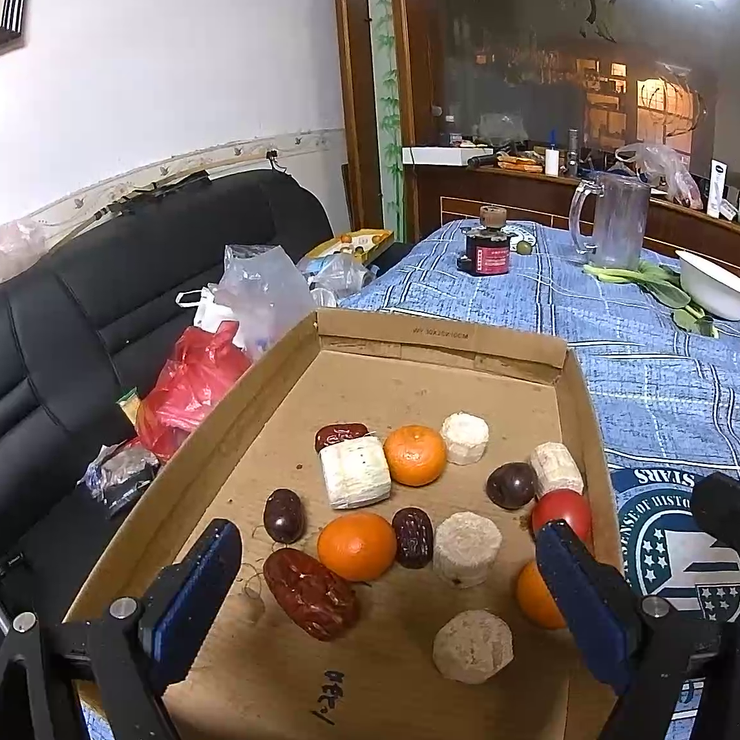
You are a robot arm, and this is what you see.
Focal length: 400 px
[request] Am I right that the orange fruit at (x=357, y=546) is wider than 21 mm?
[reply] Yes.
